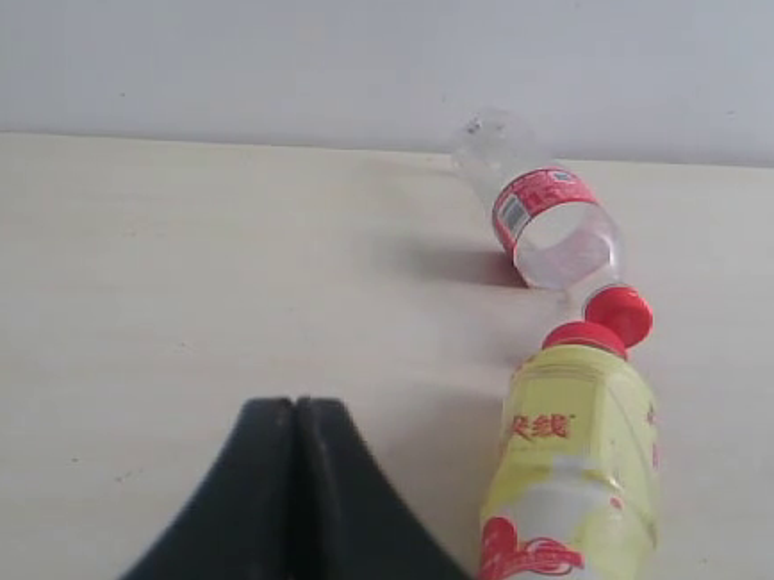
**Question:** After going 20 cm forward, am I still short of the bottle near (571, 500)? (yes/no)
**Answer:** No

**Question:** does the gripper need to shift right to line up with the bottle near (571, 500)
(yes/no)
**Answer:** Yes

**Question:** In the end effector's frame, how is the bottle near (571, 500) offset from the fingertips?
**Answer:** Right by 9.6 cm, down by 12.5 cm, forward by 15.6 cm

